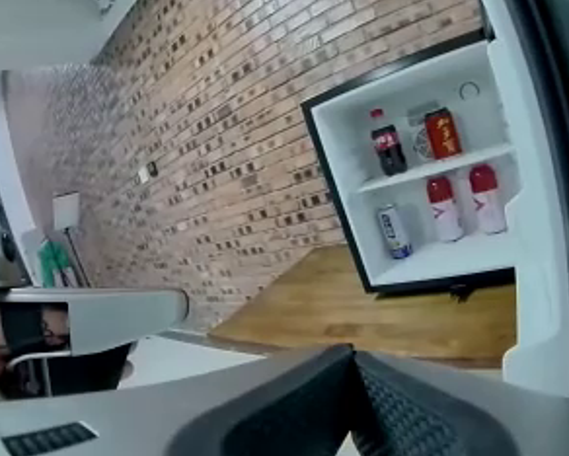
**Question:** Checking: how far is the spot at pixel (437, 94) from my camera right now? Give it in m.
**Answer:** 0.599

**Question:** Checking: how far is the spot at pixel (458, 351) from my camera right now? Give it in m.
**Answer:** 0.407

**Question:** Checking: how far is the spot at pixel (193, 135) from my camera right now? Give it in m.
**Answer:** 1.627

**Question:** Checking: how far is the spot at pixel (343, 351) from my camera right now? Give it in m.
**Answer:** 0.100

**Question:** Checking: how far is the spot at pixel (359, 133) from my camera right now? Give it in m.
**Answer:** 0.686

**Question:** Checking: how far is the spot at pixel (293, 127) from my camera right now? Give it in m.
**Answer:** 1.238

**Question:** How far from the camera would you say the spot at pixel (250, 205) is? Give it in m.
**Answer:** 1.560

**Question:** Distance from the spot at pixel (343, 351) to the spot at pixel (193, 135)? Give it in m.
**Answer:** 1.710

